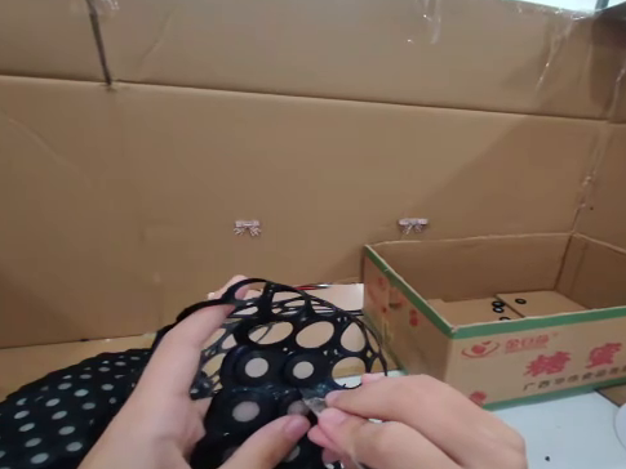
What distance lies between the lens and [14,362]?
1.963ft

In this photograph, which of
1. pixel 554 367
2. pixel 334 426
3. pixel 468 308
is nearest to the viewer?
pixel 334 426

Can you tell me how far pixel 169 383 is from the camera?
6.11 inches

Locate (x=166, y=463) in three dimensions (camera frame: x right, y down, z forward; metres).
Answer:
(-0.048, 0.103, 0.143)

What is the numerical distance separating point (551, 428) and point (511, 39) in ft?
2.131

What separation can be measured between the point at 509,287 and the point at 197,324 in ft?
2.239

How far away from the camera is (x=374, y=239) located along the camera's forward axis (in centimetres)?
64.2

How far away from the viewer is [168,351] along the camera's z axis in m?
0.165

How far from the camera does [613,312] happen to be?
0.399m

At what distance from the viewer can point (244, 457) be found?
0.155 meters

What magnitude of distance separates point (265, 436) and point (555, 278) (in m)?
0.735

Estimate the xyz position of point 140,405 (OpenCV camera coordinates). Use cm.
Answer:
(-5.9, 8.0, 15.1)

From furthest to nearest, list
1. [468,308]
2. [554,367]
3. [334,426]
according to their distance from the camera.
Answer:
[468,308] → [554,367] → [334,426]

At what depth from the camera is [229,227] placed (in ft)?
1.940

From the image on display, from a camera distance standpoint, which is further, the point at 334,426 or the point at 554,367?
the point at 554,367

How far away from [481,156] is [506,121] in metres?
0.074

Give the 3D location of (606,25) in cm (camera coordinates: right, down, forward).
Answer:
(41.2, -38.8, 54.4)

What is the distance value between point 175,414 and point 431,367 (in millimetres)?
349

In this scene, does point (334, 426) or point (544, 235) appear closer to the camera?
point (334, 426)

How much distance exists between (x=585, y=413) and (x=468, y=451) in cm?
45.1

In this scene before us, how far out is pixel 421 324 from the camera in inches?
17.37

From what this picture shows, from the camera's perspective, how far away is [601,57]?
0.567m

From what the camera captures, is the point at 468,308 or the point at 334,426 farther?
the point at 468,308
